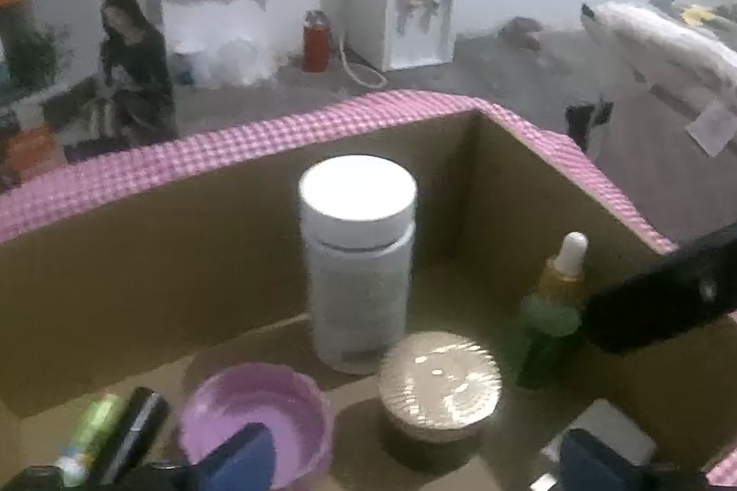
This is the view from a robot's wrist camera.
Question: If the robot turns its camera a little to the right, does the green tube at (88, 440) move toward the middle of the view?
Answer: No.

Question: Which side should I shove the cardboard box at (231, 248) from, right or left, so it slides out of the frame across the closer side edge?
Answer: Right.

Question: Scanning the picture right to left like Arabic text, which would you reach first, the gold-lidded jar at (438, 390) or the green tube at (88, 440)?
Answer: The gold-lidded jar.

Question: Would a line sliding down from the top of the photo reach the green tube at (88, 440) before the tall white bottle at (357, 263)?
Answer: No.

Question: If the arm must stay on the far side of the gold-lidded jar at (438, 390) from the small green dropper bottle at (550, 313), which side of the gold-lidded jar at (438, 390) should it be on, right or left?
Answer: Left.

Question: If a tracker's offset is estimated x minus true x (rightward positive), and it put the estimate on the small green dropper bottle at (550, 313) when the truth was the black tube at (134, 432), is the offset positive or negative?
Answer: Positive.

